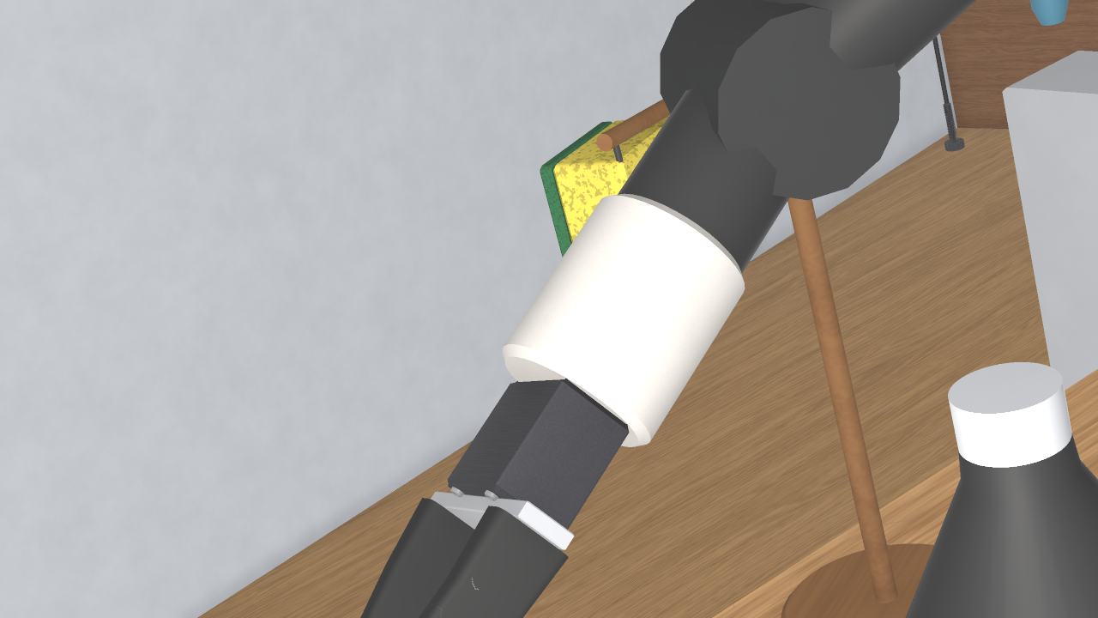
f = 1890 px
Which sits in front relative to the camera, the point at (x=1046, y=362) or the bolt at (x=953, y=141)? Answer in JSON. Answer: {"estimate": "bolt at (x=953, y=141)"}
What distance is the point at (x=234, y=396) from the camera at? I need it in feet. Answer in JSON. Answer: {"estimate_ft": 10.6}
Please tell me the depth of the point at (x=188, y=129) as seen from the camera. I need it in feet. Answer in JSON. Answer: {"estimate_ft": 10.3}
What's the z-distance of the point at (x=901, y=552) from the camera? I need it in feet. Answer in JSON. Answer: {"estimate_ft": 3.4}
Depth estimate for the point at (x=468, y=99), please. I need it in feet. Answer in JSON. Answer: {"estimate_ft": 11.6}
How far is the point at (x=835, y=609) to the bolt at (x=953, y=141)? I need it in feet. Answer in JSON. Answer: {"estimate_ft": 0.8}
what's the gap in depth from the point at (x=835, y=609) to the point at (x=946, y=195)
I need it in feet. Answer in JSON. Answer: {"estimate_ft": 10.6}
